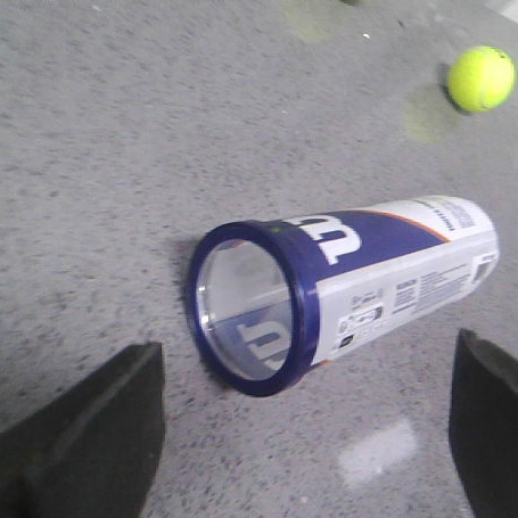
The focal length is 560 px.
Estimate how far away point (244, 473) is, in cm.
26.1
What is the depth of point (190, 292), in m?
0.27
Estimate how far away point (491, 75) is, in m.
0.56
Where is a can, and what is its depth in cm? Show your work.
Pixel: (251, 306)
Endpoints: (309, 215), (373, 340)
Apparent span = √((373 − 309)² + (340 − 215)²) = 140 px
True span ≈ 6.9 cm
Depth = focal length × true span ÷ apparent span = 560 × 6.9 ÷ 140 = 27.6 cm
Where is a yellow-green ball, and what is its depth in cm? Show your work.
Pixel: (481, 80)
Endpoints: (447, 78), (515, 78)
Apparent span = 515 − 447 = 68 px
True span ≈ 6.7 cm
Depth = focal length × true span ÷ apparent span = 560 × 6.7 ÷ 68 = 55.2 cm
